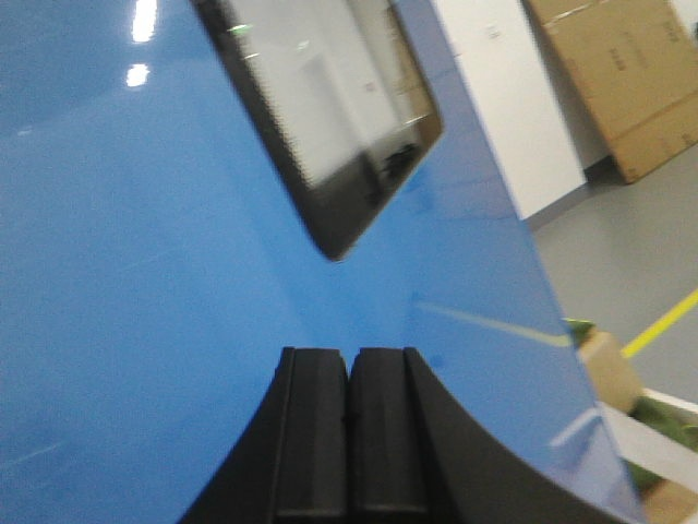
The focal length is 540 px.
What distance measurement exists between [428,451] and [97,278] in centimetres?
21.0

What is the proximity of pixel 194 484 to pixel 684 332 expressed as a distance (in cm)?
225.2

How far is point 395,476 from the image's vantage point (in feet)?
0.251

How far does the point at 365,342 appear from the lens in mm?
377

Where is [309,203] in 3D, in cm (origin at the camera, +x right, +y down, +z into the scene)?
(-2.5, -2.5, 34.2)

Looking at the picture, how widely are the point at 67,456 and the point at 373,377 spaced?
189mm

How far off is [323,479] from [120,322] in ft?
0.665

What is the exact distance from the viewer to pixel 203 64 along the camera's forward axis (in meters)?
0.307

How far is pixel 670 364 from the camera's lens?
192.5 centimetres

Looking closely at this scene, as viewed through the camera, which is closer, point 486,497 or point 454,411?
point 486,497

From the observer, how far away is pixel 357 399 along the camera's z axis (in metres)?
0.092

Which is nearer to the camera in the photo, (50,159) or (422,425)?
(422,425)

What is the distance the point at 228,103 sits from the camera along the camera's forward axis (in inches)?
12.37

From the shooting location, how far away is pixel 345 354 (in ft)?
1.168

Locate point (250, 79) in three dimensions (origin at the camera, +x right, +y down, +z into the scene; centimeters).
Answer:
(-5.9, -9.9, 32.7)

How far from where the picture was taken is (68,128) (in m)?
0.248

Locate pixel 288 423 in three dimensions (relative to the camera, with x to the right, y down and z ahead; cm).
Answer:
(-0.9, 2.8, 8.4)

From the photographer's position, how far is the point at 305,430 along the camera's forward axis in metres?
0.082

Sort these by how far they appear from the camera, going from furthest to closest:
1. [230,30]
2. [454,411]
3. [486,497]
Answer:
[230,30] > [454,411] > [486,497]

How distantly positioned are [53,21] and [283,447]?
9.89 inches

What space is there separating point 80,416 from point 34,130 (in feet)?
0.413

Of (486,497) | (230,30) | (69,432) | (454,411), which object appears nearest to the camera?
(486,497)
